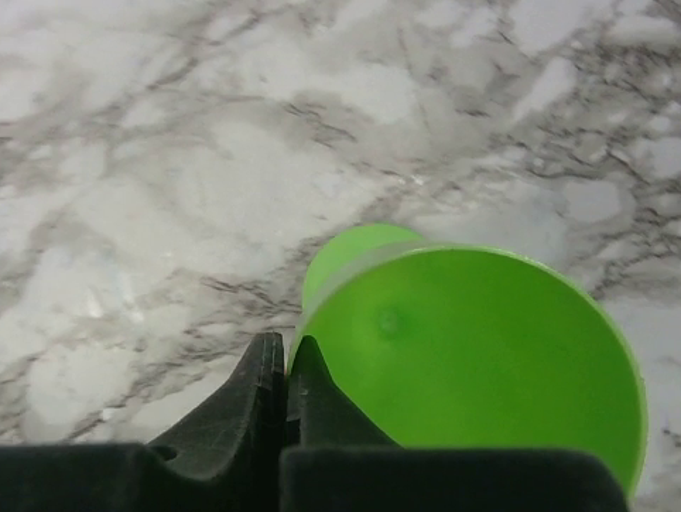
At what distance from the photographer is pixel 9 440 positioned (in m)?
0.303

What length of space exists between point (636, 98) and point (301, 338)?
25.5cm

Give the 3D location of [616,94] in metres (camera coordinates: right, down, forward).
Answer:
(0.145, -0.085, 0.300)

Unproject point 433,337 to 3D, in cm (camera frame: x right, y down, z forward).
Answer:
(3.2, 2.8, 19.1)

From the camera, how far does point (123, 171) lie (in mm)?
300

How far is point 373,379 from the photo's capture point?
0.634 feet

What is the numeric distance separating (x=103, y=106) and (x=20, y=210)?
0.075m

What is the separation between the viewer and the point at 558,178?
301mm

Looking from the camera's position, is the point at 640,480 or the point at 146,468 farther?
the point at 640,480

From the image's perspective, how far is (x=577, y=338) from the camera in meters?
0.159

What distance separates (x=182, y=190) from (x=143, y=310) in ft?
0.230

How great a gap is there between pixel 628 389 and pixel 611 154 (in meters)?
0.192

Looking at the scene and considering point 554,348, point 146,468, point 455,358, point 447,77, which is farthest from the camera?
point 447,77

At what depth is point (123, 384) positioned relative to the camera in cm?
30.3

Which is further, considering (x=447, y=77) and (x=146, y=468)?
(x=447, y=77)

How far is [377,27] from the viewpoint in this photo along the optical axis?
299mm

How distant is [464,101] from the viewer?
30.0 centimetres

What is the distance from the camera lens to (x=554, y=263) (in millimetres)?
301

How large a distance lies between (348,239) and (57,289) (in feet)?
0.543

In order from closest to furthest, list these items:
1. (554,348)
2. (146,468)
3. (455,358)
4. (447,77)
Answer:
(146,468), (554,348), (455,358), (447,77)

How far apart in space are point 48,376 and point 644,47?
37.0 centimetres

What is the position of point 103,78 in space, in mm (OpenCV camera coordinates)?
(-130, -97, 299)

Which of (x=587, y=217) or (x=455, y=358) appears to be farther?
(x=587, y=217)
